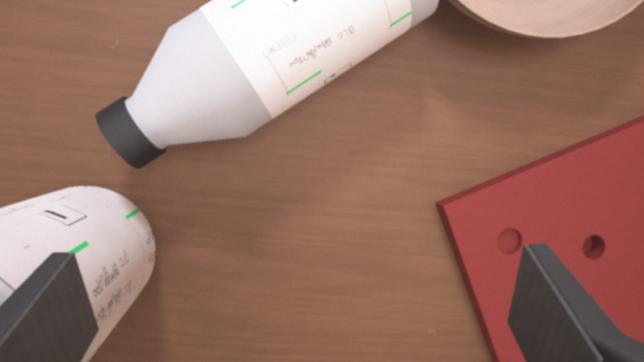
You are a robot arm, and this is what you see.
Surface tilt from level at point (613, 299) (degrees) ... 0
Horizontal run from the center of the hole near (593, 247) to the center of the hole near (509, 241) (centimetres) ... 5.1
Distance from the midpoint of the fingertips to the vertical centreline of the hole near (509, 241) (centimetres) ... 12.7
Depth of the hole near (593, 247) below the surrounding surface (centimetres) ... 1.0
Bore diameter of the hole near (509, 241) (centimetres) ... 1.5
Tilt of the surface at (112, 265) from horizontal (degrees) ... 90
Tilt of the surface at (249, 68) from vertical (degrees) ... 74
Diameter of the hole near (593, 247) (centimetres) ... 1.4
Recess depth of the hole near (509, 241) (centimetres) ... 0.4
